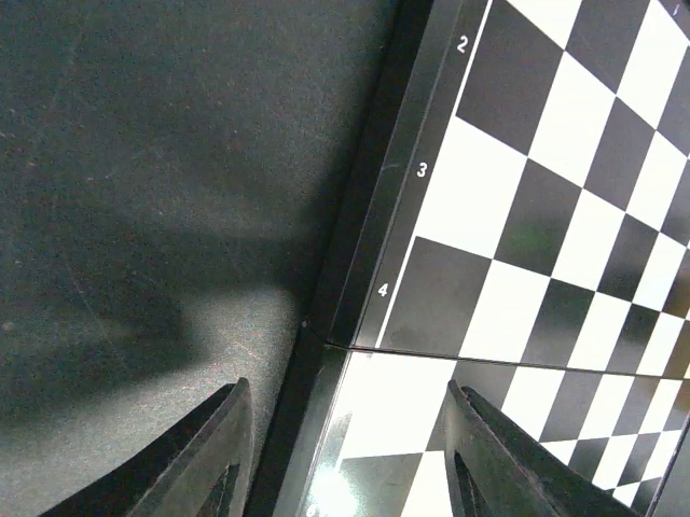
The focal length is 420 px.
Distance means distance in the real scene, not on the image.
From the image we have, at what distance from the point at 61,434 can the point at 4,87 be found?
0.234 feet

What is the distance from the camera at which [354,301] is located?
4.16 inches

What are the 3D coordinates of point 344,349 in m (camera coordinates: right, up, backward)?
(-0.001, -0.022, -0.107)

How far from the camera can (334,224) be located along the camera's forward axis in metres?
0.114

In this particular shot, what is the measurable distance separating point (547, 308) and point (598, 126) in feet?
0.206

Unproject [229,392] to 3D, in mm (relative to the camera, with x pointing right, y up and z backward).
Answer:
(-24, -26, -84)

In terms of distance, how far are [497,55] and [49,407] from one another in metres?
0.134

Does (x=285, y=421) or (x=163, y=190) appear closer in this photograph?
(x=163, y=190)

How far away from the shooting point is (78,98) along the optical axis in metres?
0.079

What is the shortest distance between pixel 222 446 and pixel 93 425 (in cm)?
4.2

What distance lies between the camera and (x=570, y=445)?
18.4cm

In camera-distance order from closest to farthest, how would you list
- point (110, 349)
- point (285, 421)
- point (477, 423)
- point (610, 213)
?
point (477, 423)
point (110, 349)
point (285, 421)
point (610, 213)

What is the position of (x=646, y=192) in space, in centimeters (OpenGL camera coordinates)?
(11.6, 2.7, -16.2)

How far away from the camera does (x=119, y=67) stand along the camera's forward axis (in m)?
0.081

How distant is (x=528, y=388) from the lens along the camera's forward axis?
6.07 inches

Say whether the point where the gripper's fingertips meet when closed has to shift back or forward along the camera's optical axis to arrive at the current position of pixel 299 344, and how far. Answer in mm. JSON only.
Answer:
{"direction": "forward", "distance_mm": 20}

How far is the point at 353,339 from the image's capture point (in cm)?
10.7

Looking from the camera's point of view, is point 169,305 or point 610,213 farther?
point 610,213

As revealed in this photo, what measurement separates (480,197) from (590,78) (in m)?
0.055

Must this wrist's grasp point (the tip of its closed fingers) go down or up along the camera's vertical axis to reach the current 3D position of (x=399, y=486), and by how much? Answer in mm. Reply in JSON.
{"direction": "down", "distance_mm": 37}

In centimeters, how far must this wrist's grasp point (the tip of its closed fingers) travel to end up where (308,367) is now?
1.8

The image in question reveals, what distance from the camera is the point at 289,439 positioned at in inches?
4.42

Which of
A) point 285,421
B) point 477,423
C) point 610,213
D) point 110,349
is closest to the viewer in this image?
point 477,423

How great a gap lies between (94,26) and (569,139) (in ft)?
0.419

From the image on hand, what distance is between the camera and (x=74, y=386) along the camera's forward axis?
0.299 ft

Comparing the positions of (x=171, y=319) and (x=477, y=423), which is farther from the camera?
(x=171, y=319)

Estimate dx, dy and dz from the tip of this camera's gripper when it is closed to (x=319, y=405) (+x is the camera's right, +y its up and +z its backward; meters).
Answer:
(-0.008, -0.004, -0.012)
